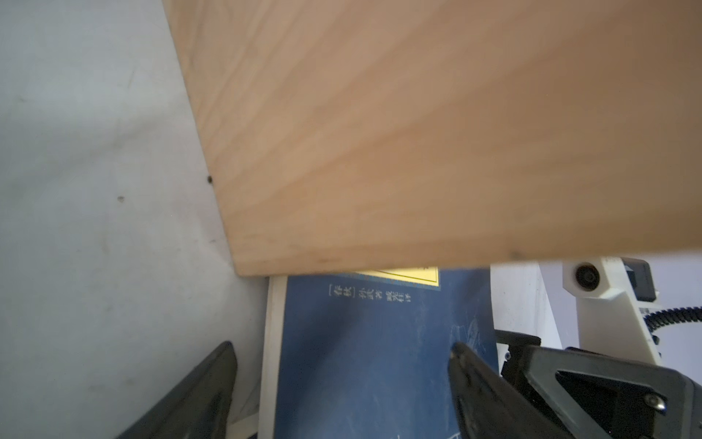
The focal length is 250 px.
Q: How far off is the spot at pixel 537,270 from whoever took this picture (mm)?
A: Looks like 420 mm.
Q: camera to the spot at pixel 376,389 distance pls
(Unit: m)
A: It's about 0.112 m away.
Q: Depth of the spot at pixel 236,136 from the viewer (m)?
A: Estimated at 0.079 m.
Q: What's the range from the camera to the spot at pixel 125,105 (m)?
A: Roughly 0.090 m.
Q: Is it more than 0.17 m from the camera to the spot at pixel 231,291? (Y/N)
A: N.
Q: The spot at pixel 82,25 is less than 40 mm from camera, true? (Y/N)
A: N.
